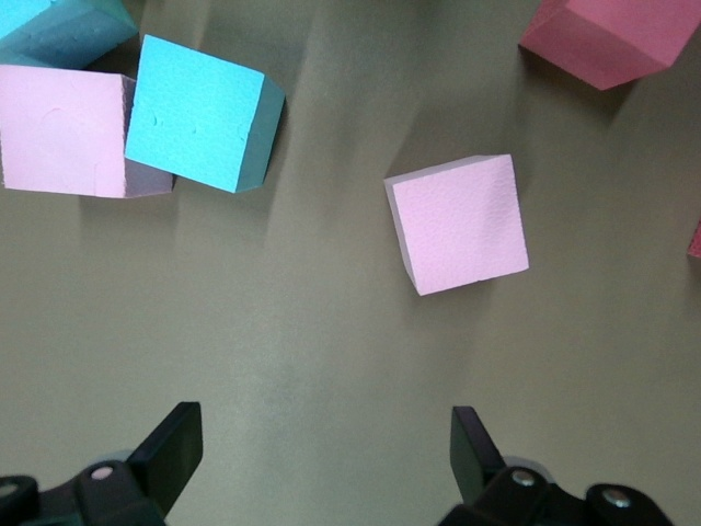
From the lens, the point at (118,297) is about 295 mm away.
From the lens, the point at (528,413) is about 308 mm away.
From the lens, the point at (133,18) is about 252 mm away.
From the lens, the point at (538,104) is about 258 mm away.
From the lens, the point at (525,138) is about 263 mm away.
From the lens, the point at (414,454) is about 318 mm away.
